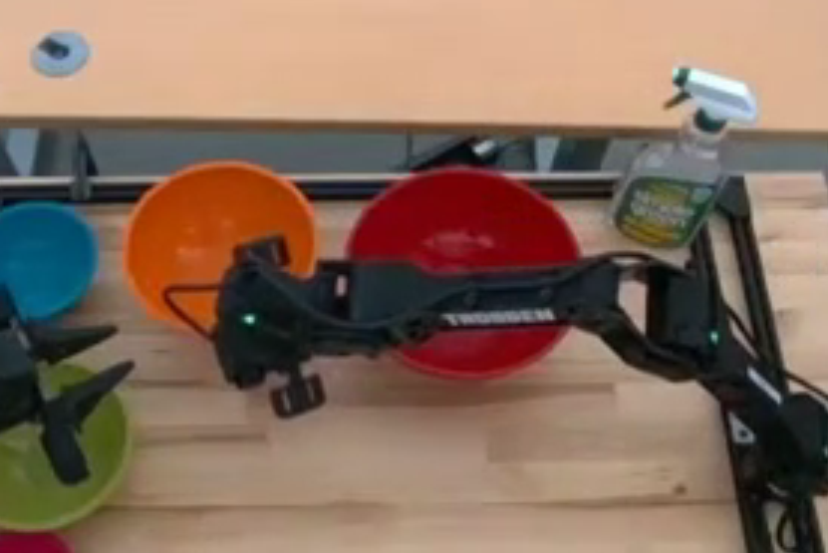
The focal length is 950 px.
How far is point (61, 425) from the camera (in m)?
0.80
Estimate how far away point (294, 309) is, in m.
0.83
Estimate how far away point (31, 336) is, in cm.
84.7
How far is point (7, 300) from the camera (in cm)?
84.1
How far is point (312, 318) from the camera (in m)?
0.82
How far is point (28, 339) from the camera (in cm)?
84.6
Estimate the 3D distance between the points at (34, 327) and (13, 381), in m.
0.08
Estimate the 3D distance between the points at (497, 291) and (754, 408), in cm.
27.5
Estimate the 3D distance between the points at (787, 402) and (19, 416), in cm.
69.5
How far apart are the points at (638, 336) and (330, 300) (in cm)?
25.9
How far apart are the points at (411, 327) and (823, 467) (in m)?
0.44
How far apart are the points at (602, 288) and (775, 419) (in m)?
0.26
